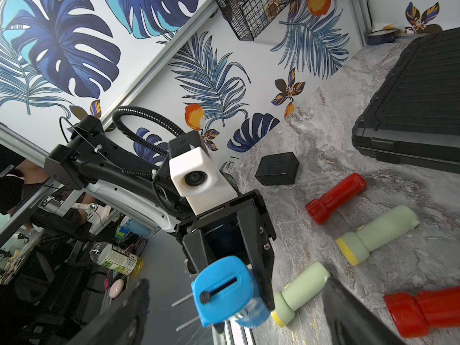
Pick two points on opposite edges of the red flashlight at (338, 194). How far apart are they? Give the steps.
Physical span ≈ 12.2 cm
Edge pixels: (311, 216), (361, 177)
Apparent span = √((361 − 311)² + (216 − 177)²) = 63 px
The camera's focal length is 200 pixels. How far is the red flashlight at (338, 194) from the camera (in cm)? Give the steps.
Distance = focal length × physical span ÷ apparent span = 200 × 12.2 ÷ 63 = 38.7 cm
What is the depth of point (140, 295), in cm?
8.8
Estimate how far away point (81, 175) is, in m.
0.366
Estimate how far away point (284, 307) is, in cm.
34.4
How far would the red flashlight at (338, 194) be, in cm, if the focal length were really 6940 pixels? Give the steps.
Distance = focal length × physical span ÷ apparent span = 6940 × 12.2 ÷ 63 = 1343.9 cm
